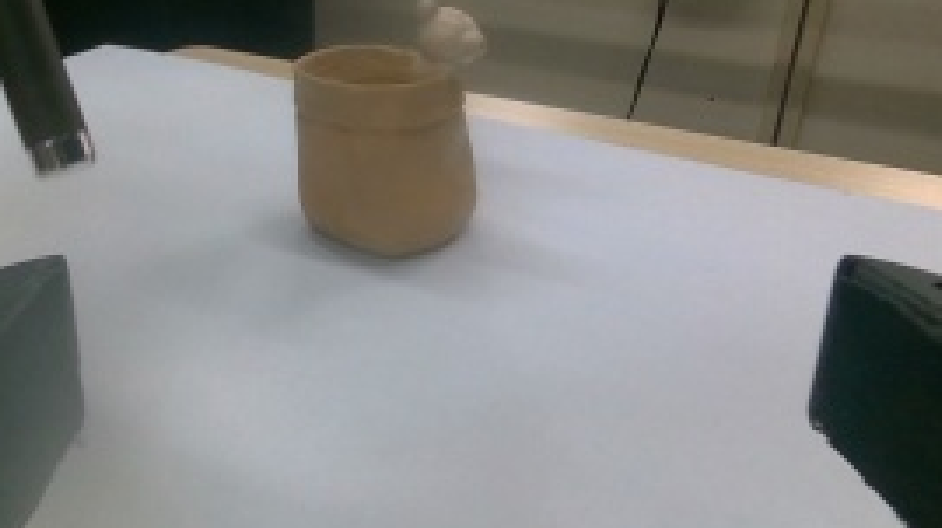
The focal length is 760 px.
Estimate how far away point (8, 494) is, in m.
0.074
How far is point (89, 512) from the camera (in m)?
0.219
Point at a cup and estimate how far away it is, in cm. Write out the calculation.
Pixel: (386, 180)
Endpoints: (297, 154), (469, 147)
Apparent size = √((469 − 297)² + (154 − 147)²) = 172 px
Actual size ≈ 7.7 cm
Depth = focal length × actual size ÷ apparent size = 760 × 7.7 ÷ 172 = 34.0 cm
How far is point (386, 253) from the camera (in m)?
0.336
